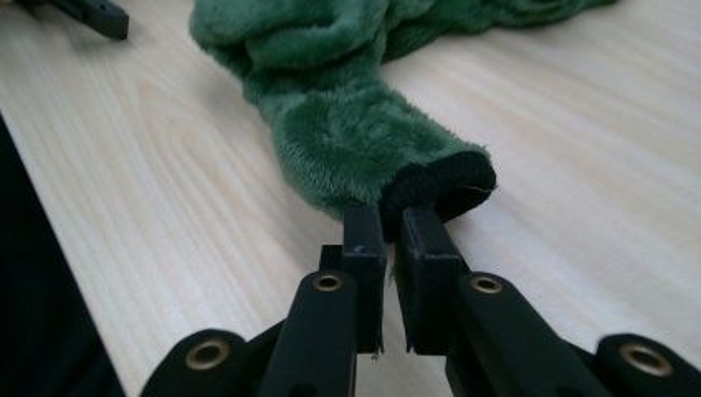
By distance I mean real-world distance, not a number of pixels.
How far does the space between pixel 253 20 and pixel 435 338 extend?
0.137 meters

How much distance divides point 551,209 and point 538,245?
1.7 centimetres

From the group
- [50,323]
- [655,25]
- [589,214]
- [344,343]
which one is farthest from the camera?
[50,323]

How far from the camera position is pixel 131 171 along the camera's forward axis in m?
0.172

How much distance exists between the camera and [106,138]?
18.5cm

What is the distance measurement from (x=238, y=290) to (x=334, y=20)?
11.6cm

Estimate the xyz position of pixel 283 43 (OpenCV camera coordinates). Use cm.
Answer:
(-2.8, -6.4, 14.9)

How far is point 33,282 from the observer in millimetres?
221

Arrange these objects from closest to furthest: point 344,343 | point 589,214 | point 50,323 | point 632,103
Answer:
point 344,343, point 589,214, point 632,103, point 50,323

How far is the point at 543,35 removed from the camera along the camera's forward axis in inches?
7.22

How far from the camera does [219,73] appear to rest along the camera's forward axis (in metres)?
0.198

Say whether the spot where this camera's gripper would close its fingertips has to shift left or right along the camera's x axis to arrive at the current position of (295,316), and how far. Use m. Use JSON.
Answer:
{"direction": "left", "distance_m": 0.018}

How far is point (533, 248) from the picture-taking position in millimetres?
131

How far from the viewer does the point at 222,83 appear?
194 millimetres

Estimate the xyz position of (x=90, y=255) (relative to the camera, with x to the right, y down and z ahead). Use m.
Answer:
(-0.111, 0.024, 0.152)

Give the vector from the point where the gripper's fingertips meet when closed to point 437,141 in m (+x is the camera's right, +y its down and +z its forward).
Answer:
(0.019, -0.025, 0.001)

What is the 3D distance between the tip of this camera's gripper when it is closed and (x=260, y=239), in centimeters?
5.7

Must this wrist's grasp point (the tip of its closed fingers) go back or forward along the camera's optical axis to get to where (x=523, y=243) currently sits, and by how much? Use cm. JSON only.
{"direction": "forward", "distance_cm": 2.0}

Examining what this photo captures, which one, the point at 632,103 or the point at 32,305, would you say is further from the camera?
the point at 32,305

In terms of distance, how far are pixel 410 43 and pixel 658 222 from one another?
13.3 centimetres

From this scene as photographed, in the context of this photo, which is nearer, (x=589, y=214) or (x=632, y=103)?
(x=589, y=214)

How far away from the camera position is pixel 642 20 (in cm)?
18.0

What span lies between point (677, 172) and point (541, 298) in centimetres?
7.8

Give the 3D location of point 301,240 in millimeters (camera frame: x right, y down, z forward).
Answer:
(-19, 17, 143)

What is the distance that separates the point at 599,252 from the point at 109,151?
0.725 feet

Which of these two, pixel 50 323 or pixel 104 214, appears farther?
pixel 50 323

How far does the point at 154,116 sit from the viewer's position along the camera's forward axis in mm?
188
